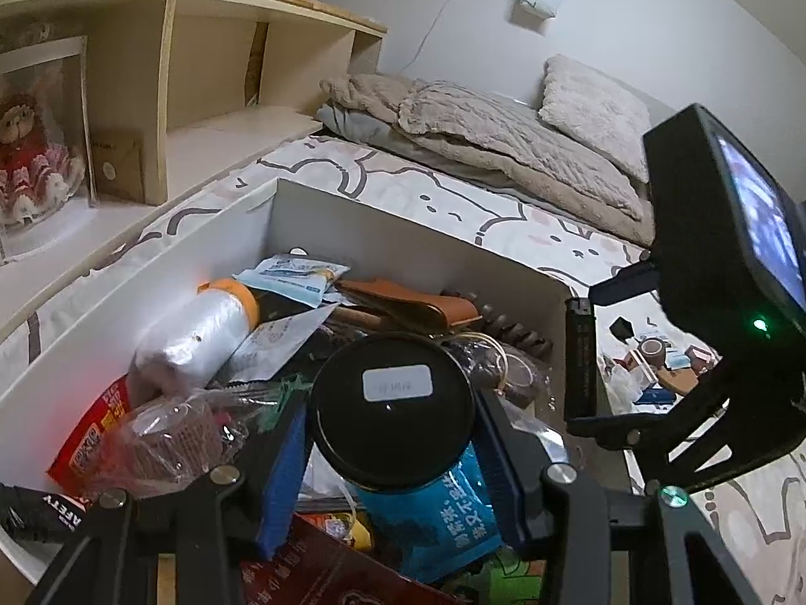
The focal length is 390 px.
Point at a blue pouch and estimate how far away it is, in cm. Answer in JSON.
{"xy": [441, 526], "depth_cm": 13.9}
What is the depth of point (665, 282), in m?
0.090
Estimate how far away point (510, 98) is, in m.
1.147
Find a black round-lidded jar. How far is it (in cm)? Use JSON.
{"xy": [391, 404], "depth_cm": 10.9}
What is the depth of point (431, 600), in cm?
10.6
